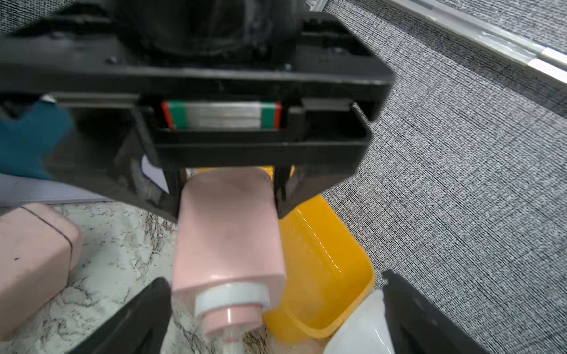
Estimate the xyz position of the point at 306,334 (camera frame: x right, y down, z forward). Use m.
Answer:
(0.026, 0.171, 0.269)

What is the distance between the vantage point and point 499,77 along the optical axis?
0.413 meters

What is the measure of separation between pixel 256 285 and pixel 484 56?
57.5 cm

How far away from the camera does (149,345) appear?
84 mm

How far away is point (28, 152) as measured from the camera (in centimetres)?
27.6

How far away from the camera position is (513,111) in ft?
1.329

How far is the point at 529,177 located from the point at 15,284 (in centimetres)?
66.5

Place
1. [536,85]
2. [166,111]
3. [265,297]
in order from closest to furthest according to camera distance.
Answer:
[166,111] < [265,297] < [536,85]

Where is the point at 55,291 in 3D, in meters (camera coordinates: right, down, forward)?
(-0.216, 0.101, 0.206)

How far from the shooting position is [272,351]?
0.297 meters

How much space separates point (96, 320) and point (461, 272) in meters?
0.592

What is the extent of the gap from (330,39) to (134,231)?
34.2 cm

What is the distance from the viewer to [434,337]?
6.9cm

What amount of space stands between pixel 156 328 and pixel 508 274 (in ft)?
1.871

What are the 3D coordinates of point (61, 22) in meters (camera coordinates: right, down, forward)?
(-0.062, -0.040, 0.057)

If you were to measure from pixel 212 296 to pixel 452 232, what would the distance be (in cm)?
53.4

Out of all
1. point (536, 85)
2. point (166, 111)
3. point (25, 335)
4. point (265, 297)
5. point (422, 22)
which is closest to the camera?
point (166, 111)

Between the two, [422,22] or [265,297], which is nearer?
[265,297]

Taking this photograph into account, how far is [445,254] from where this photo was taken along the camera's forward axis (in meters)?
0.475

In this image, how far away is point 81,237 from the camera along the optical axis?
7.68 inches

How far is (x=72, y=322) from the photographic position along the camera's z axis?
21.2cm

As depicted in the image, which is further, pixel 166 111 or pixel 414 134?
pixel 414 134

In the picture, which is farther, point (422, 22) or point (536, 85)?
point (422, 22)
